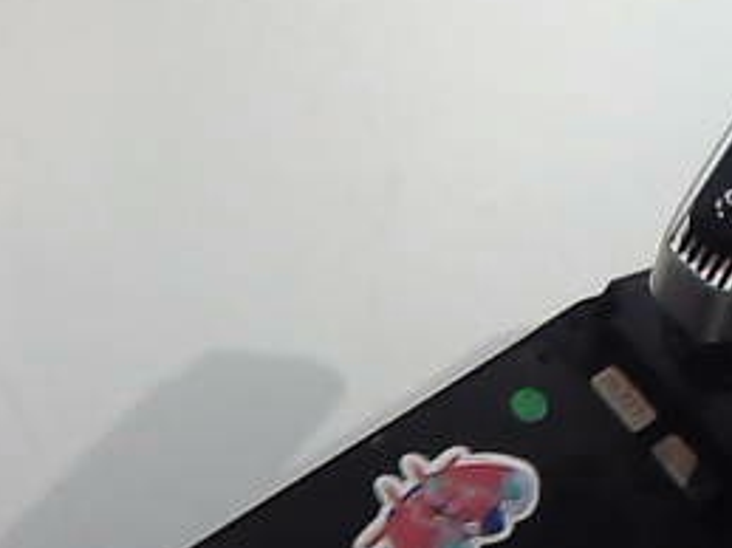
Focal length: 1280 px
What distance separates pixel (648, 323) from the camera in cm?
~35.6 cm
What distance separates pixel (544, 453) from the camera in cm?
~34.0 cm
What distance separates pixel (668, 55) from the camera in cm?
~45.1 cm
